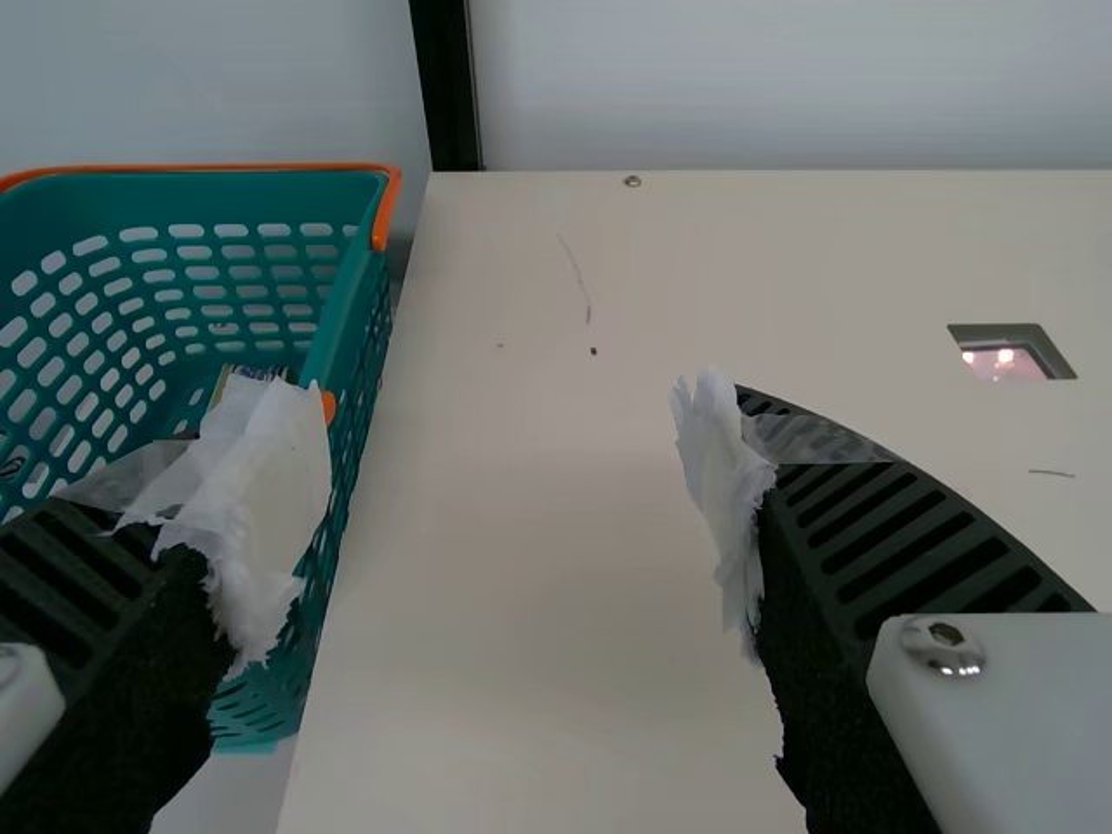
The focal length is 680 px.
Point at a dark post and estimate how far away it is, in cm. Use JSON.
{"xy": [447, 89], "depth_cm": 53.8}
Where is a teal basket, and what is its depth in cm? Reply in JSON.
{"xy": [360, 357], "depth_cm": 37.7}
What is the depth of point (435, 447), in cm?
38.2
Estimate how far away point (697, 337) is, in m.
0.44
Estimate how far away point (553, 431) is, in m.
0.39
